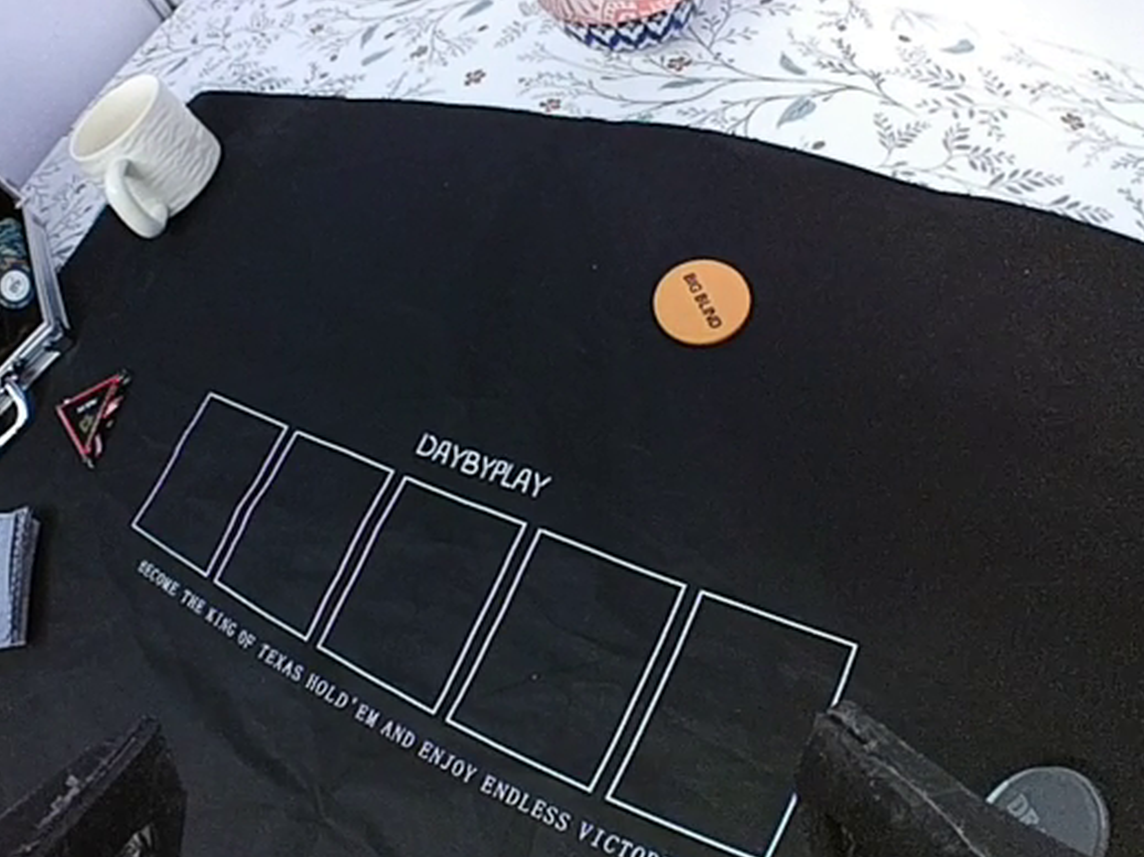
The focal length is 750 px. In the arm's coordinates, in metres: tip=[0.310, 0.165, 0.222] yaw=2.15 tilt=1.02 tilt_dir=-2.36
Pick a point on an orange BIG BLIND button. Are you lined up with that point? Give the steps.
Orange BIG BLIND button: pixel (704, 296)
Where the gripper would land if lowered straight down: (658, 772)
Offset right in the picture ≈ 0.049 m
Offset up in the picture ≈ 0.217 m
Picture right, in the arm's axes = (cos(yaw), sin(yaw)) = (cos(2.15), sin(2.15)) = (-0.547, 0.837)
Picture up, in the arm's axes = (-sin(yaw), cos(yaw)) = (-0.837, -0.547)
Move = offset right · picture right + offset up · picture up = 0.049 · (-0.547, 0.837) + 0.217 · (-0.837, -0.547) = (-0.208, -0.078) m
New position = tip + move = (0.310, 0.165) + (-0.208, -0.078) = (0.102, 0.087) m
Length of the move = √((-0.208)² + (-0.078)²) = 0.222 m
Lined up (within 0.02 m)? 0.222 ≥ 0.02, so no
